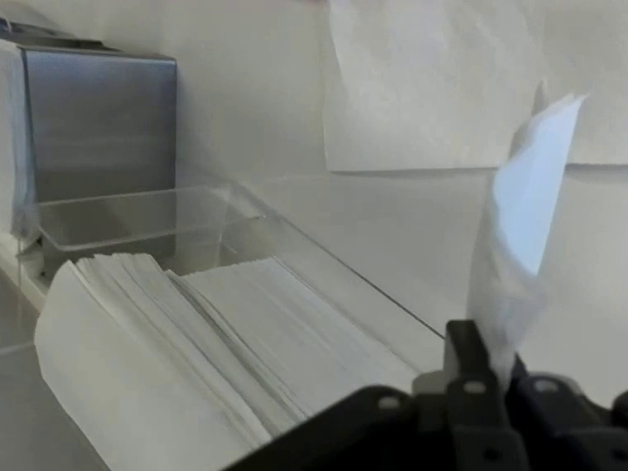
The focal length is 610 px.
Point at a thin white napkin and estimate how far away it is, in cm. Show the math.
Pixel: (531, 181)
Endpoints: (479, 226), (548, 240)
Span in the image = sqrt((548 - 479)^2 + (240 - 226)^2) = 70 px
Physical span ≈ 1.8 cm
Distance from the camera = focal length * physical span / span in the image = 610 * 1.8 / 70 = 15.7 cm
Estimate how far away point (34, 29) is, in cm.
58.0
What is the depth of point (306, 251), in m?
0.431
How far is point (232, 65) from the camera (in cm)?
44.1
